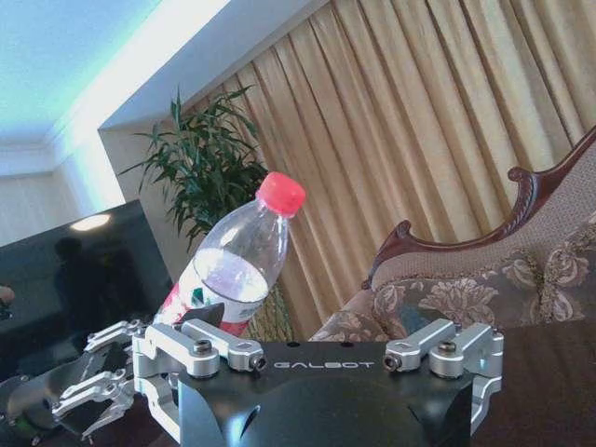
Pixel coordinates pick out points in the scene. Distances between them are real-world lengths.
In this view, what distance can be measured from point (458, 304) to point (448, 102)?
1222mm

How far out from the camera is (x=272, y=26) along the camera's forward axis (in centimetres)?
232.5

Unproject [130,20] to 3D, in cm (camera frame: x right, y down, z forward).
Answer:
(-91.6, -115.9, 202.7)

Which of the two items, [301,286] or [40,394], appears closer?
[40,394]

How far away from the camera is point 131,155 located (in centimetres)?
284.1

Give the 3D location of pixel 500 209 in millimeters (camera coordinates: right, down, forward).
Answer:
(1199, -93, 2099)

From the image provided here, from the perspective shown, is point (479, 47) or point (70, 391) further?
point (479, 47)

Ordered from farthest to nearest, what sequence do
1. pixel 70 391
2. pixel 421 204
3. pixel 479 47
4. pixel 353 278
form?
pixel 353 278 → pixel 421 204 → pixel 479 47 → pixel 70 391

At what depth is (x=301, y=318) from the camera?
304.1 centimetres

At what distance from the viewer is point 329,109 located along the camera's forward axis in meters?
2.52

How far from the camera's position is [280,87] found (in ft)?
8.79

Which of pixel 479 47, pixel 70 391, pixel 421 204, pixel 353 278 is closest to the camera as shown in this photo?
pixel 70 391

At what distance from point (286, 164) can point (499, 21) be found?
1570 millimetres

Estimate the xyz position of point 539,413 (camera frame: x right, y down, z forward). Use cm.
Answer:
(29.6, 22.6, 43.5)

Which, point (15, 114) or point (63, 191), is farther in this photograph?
point (63, 191)

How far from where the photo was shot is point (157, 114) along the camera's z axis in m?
2.90

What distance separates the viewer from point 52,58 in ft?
6.79

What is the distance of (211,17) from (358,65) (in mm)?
960

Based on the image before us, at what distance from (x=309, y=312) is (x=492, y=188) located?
1636mm

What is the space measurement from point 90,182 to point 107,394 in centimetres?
301.6

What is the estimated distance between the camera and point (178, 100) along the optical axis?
2.16m

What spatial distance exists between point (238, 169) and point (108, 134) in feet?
3.98

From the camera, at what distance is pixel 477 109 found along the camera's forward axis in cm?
202.7
